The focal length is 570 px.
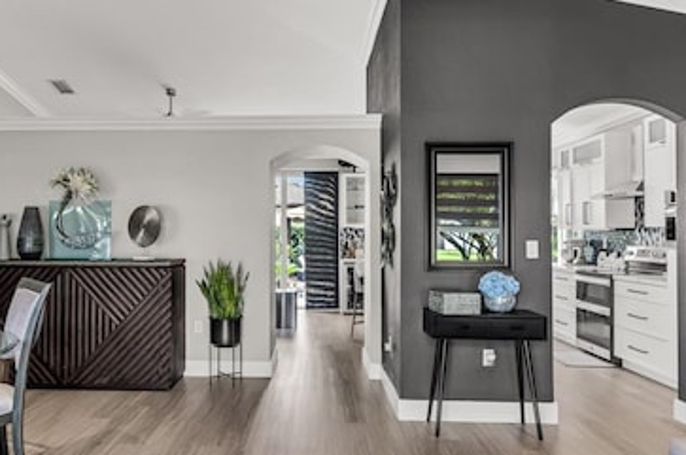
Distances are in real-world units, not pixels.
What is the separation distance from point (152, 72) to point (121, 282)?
2898 millimetres

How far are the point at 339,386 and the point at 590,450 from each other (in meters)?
2.07

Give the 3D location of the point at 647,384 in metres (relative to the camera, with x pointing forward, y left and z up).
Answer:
(5.22, -2.59, -1.36)

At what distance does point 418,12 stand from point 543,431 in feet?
9.64

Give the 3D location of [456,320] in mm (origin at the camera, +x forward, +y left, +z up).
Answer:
(3705, -698, -592)

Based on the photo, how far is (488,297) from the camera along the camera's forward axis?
12.7ft

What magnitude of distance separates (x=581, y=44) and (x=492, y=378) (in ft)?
7.83

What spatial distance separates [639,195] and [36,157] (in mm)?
6115

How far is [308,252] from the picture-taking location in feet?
35.2

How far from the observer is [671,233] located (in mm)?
5587

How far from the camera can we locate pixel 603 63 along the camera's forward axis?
13.9ft

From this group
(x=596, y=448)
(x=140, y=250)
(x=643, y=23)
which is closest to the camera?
(x=596, y=448)

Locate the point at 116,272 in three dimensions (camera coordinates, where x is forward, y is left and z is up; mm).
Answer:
(4663, 1940, -387)

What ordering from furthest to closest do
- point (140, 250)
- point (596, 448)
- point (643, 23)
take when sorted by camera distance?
point (140, 250), point (643, 23), point (596, 448)

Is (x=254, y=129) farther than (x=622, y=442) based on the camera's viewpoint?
Yes

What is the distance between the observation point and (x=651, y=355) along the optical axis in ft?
17.3

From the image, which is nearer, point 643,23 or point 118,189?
point 643,23

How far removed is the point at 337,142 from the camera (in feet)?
17.4

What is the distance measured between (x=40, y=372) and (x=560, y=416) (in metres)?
4.09

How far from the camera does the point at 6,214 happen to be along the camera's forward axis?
5025 millimetres

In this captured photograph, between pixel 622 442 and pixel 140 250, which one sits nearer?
pixel 622 442

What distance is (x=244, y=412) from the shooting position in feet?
13.3

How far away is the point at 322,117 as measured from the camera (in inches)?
208
